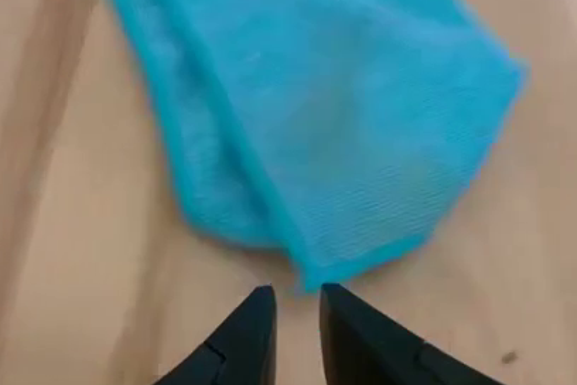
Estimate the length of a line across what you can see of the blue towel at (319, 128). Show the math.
Real size: about 13.2 cm
Endpoints: (163, 128), (498, 128)
Size in the image = 498 - 163 = 335 px
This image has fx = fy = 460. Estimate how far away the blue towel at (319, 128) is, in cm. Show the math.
Depth = focal length * real size / size in the image = 460 * 13.2 / 335 = 18.1 cm
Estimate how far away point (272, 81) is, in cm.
17.9
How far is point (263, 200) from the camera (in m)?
0.158
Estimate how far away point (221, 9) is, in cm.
19.3
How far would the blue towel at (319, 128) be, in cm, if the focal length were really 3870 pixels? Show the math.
Depth = focal length * real size / size in the image = 3870 * 13.2 / 335 = 152.5 cm
